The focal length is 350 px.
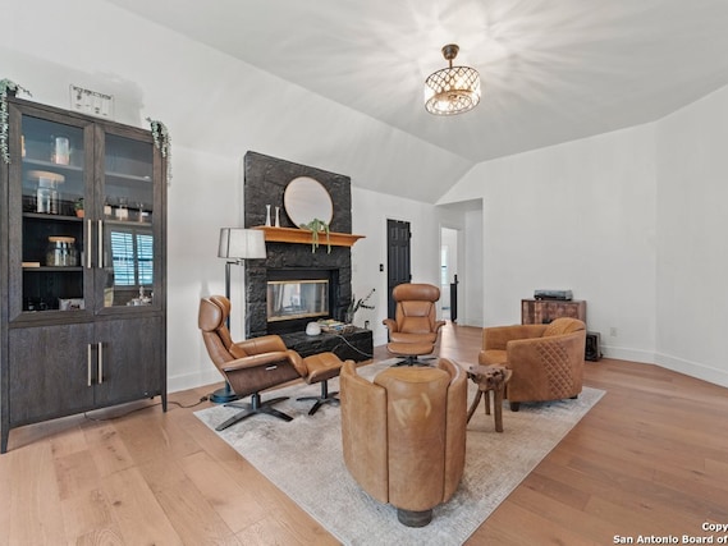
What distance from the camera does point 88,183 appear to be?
9.04 feet

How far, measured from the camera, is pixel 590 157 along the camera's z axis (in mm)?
4945

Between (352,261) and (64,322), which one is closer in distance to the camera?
(64,322)

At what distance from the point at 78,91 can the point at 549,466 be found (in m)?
4.21

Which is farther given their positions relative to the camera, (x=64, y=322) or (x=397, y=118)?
(x=397, y=118)

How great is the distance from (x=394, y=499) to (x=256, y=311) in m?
2.92

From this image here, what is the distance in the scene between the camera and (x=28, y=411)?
254 centimetres

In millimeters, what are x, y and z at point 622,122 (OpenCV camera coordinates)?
(3327, -1940, 4430)

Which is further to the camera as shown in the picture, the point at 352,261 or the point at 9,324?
the point at 352,261

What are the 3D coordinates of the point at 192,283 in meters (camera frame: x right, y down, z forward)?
(-1.80, 0.11, 3.81)

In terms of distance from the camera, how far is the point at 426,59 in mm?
3084

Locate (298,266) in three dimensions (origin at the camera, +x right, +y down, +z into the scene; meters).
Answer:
(-0.84, -0.08, 4.63)

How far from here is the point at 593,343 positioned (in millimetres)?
4586

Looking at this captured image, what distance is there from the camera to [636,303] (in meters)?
4.59

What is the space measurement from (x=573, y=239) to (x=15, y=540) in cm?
606

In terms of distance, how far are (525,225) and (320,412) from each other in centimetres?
439

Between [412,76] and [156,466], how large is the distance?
12.2ft

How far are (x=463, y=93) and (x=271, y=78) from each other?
1.85m

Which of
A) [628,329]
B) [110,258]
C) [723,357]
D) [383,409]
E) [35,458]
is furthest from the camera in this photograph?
[628,329]

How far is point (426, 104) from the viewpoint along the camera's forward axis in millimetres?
3028

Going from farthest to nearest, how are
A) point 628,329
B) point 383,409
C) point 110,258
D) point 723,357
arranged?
point 628,329, point 723,357, point 110,258, point 383,409

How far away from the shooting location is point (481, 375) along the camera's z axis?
2.58 meters

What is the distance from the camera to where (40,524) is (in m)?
1.77
